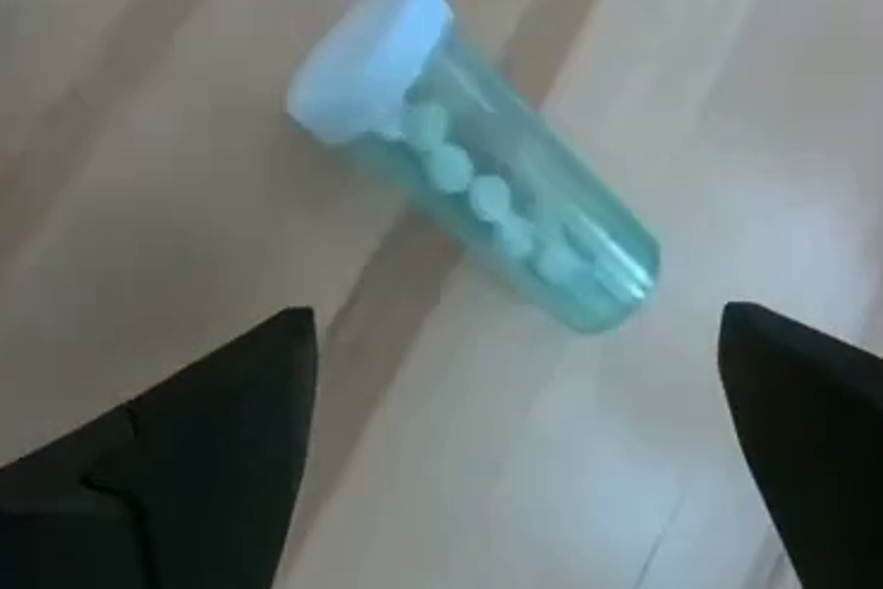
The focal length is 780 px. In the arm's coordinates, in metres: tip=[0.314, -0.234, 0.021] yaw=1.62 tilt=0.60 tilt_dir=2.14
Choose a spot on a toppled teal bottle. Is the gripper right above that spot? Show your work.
Toppled teal bottle: pixel (477, 192)
Where the gripper would land: (433, 311)
Gap right in the picture ~ -0.002 m
Gap up in the picture ~ 0.021 m
Picture right, in the arm's axes = (cos(yaw), sin(yaw)) = (cos(1.62), sin(1.62)) = (-0.049, 0.999)
Picture up, in the arm's axes = (-sin(yaw), cos(yaw)) = (-0.999, -0.049)
Move = gap right * picture right + gap up * picture up = -0.002 * (-0.049, 0.999) + 0.021 * (-0.999, -0.049) = (-0.021, -0.003) m
Goal = tip + move = (0.314, -0.234) + (-0.021, -0.003) = (0.293, -0.237) m
Length of the move = sqrt((-0.021)**2 + (-0.003)**2) = 0.021 m
Lined up (within 0.02 m)? 0.021 >= 0.02, so no
